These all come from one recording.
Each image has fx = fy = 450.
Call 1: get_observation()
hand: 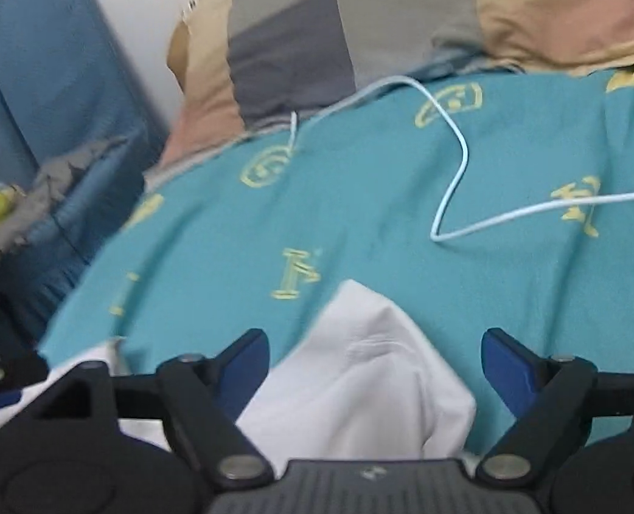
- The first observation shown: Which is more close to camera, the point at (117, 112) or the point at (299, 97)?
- the point at (299, 97)
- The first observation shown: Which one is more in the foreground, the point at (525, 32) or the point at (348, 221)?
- the point at (348, 221)
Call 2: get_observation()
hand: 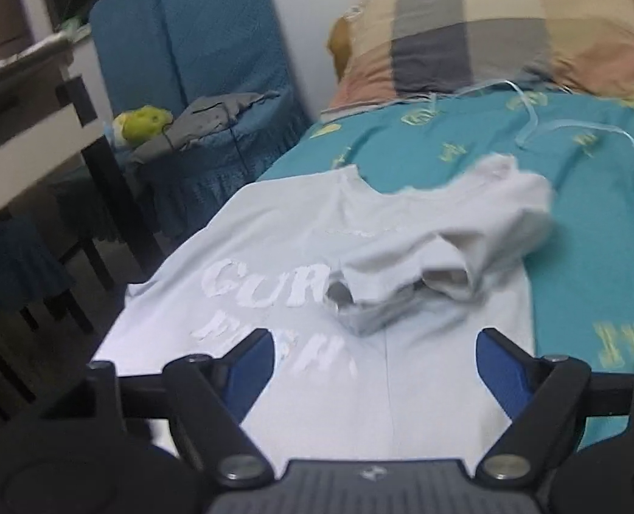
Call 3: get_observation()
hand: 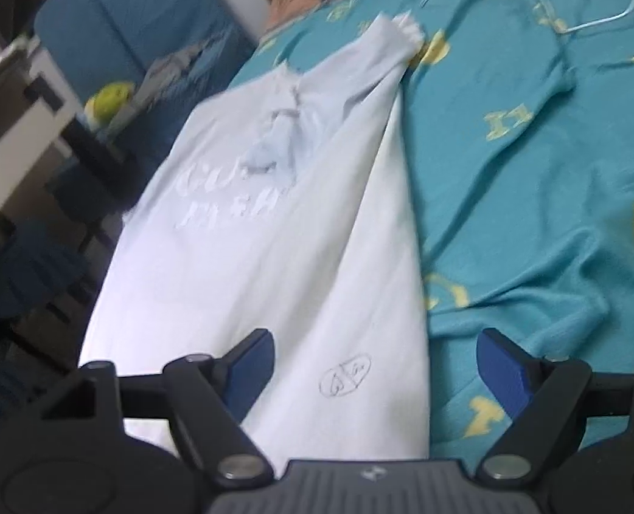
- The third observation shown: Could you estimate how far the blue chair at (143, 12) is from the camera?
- 1.275m
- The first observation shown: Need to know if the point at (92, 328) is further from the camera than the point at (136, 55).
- no
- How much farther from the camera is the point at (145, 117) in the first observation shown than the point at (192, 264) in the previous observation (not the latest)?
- 0.466m
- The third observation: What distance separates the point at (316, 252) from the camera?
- 0.331m
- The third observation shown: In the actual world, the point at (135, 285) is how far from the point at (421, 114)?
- 0.383m
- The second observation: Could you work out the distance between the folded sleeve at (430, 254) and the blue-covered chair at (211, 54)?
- 1.228m
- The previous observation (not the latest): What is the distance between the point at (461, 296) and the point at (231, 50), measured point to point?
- 1.226m
